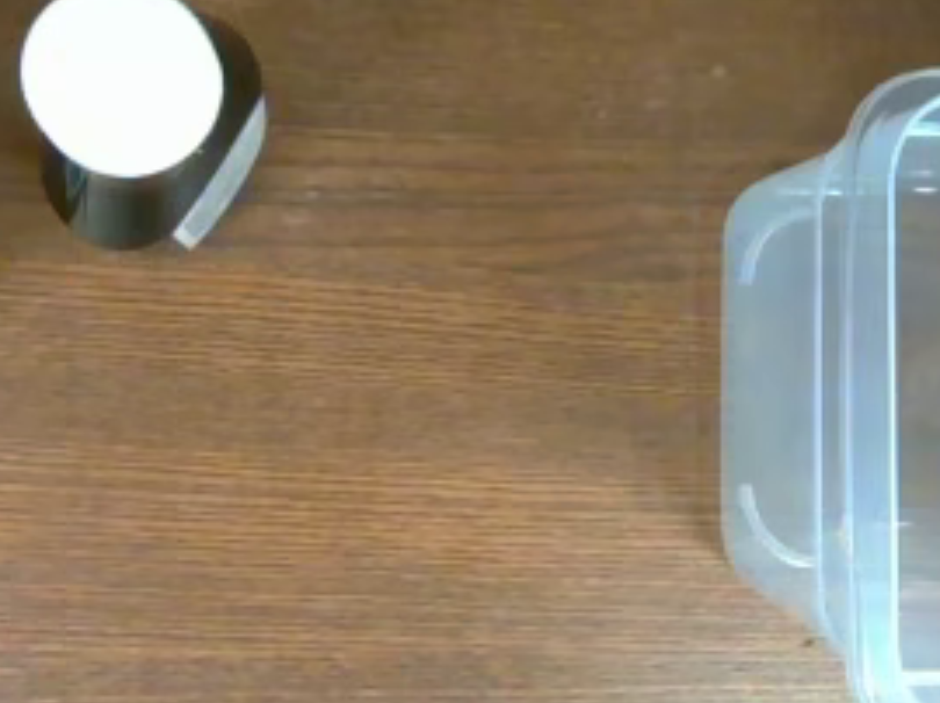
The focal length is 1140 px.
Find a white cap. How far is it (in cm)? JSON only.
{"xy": [120, 71], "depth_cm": 17.8}
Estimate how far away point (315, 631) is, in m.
0.284
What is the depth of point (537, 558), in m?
0.297
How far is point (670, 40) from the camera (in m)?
0.315
